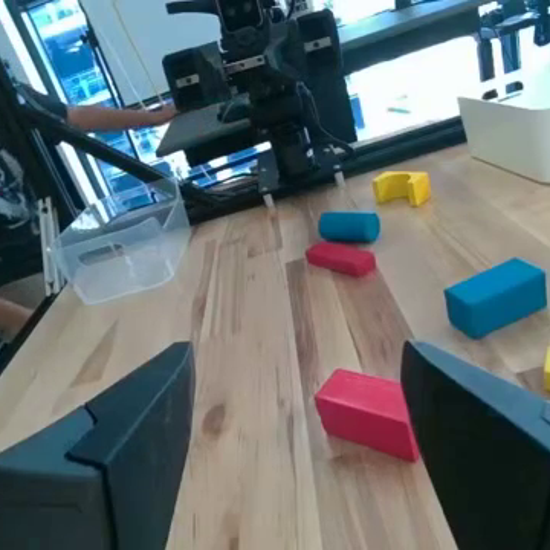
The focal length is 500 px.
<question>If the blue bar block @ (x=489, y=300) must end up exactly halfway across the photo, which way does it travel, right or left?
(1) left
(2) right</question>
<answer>(1) left</answer>
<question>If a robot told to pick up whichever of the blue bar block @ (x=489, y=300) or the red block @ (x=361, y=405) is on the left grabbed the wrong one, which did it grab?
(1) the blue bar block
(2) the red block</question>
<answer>(1) the blue bar block</answer>
